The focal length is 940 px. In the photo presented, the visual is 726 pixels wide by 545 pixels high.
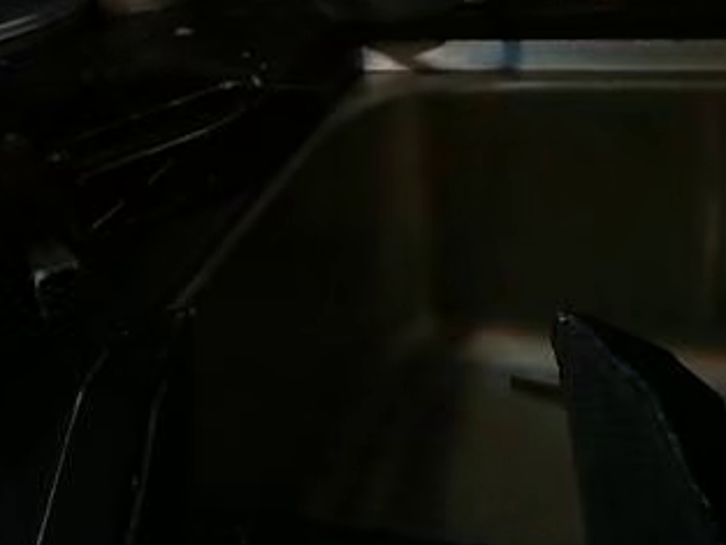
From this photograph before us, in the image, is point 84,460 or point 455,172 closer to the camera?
point 84,460

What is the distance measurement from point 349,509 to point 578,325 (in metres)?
0.406

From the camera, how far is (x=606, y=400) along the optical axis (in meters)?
0.101

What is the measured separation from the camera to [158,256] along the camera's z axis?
36.7cm

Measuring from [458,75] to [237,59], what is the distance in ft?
0.410

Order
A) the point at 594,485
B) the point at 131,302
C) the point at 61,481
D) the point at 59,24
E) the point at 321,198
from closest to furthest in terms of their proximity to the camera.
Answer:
the point at 61,481 → the point at 594,485 → the point at 131,302 → the point at 321,198 → the point at 59,24

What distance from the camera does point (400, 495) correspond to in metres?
0.512

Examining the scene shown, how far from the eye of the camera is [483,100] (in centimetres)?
53.0

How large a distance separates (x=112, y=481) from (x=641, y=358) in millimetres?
54

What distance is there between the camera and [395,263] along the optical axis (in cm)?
54.8

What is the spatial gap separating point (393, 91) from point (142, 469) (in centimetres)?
46.3

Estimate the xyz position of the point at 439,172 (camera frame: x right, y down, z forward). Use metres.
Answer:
(0.043, -0.058, 0.542)

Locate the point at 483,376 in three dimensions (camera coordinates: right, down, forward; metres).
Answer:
(0.072, 0.061, 0.583)

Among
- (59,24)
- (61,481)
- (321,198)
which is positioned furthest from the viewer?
(59,24)

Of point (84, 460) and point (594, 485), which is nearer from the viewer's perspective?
point (84, 460)

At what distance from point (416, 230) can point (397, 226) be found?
14mm

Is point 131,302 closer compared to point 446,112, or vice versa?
point 131,302

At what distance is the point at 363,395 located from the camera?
0.539 metres

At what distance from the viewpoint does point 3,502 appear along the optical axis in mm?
76

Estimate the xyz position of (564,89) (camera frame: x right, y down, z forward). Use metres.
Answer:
(0.110, -0.101, 0.518)

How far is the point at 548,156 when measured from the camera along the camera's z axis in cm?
53.6

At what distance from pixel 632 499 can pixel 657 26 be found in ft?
1.554

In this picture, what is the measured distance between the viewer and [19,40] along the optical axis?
1.898ft
